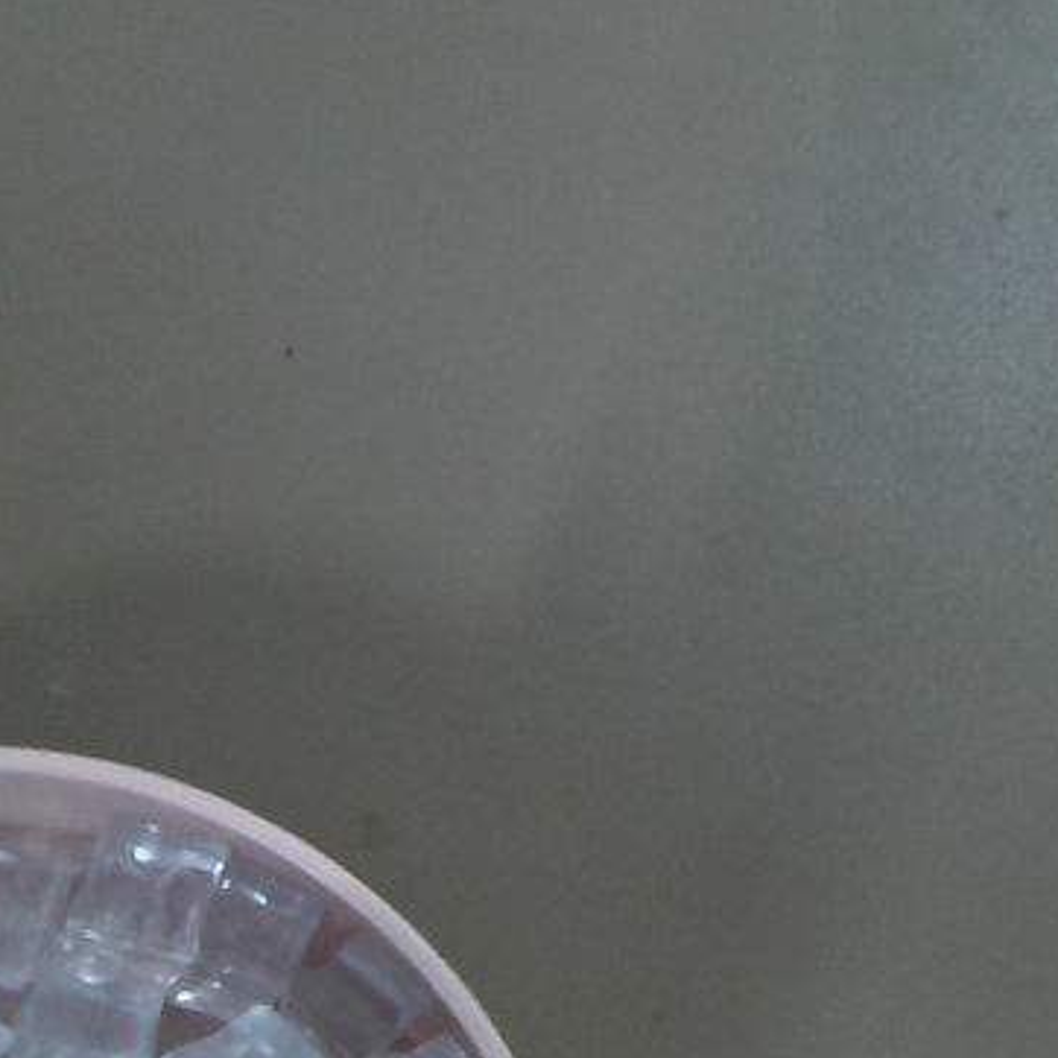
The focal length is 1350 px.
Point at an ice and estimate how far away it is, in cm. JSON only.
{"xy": [264, 922], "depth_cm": 25.6}
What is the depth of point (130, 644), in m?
0.313
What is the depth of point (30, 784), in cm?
22.1
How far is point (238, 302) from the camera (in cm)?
32.2
